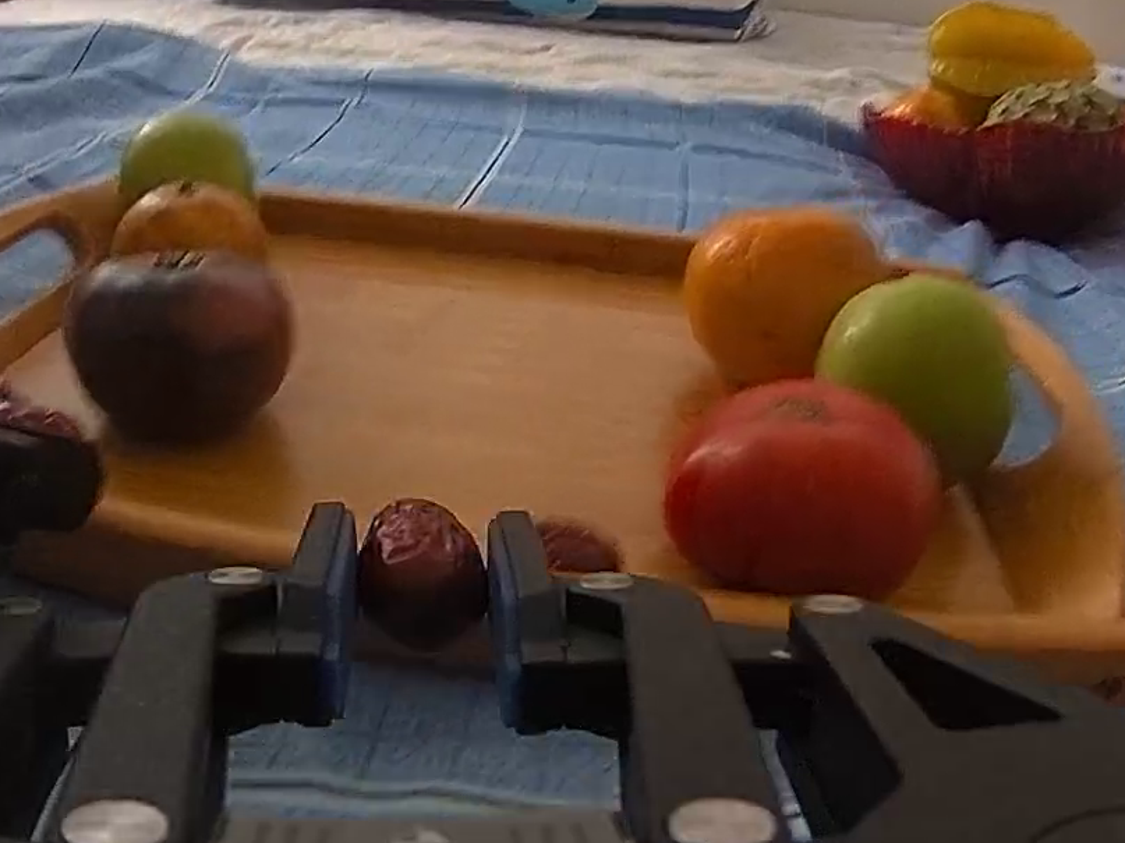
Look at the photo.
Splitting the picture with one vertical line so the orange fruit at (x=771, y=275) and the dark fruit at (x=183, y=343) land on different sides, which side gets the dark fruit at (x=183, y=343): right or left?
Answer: left
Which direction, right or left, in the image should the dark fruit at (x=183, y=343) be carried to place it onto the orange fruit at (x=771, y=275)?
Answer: right
